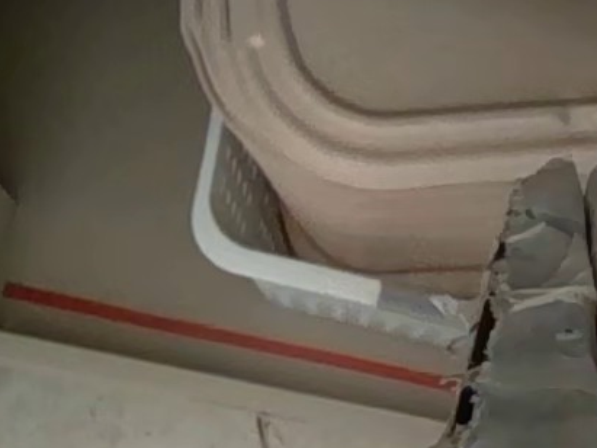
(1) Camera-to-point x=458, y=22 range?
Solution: 32.4 cm
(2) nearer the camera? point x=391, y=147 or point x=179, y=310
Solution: Point x=391, y=147
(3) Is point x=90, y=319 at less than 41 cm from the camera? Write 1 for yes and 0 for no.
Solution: 0
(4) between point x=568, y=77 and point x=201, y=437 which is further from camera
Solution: Point x=201, y=437
